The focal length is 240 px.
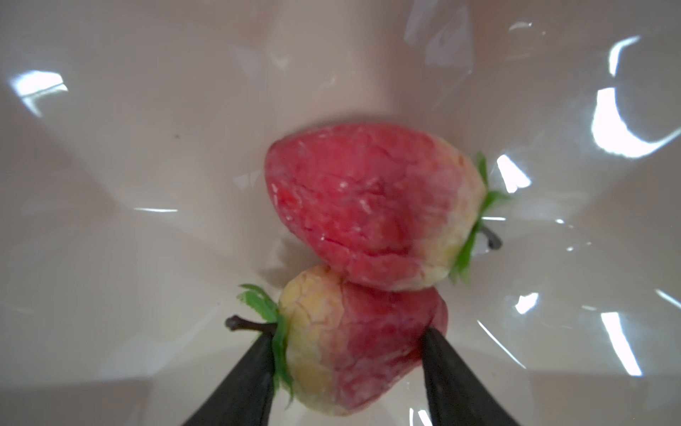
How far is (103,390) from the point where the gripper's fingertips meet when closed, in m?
0.114

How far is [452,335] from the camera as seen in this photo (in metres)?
0.125

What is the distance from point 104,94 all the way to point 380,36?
0.291ft

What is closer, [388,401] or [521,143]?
[521,143]

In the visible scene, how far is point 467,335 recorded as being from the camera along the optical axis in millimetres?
123

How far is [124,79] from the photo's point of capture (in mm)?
74

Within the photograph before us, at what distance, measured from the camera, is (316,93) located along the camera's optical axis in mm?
80

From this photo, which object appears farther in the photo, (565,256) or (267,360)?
(565,256)

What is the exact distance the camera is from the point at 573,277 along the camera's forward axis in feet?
0.351

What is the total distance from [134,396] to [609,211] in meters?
0.224

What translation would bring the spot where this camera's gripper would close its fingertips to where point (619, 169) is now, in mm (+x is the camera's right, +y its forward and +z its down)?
(110, 1, -66)

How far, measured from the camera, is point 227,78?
0.077m

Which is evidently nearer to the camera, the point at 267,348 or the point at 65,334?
the point at 267,348

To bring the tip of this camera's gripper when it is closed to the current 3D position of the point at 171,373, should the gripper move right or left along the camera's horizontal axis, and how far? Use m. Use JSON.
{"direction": "left", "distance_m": 0.081}

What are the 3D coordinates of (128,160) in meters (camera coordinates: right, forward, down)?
(-0.073, 0.080, -0.015)

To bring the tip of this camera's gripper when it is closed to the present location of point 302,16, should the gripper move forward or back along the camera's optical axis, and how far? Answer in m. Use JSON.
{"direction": "back", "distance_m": 0.020}

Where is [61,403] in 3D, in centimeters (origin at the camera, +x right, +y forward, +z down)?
(-12.7, 10.8, 8.1)

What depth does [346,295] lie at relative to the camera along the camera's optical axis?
82 millimetres

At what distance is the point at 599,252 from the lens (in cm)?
10.4

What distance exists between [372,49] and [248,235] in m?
0.078

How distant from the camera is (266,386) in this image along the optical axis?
7.0 centimetres

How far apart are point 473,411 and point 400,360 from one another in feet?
0.094

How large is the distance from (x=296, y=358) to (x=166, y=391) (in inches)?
3.29

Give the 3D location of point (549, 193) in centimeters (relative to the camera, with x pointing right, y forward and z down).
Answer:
(8.3, 9.6, -0.6)

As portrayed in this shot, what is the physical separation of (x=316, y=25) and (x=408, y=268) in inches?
3.07
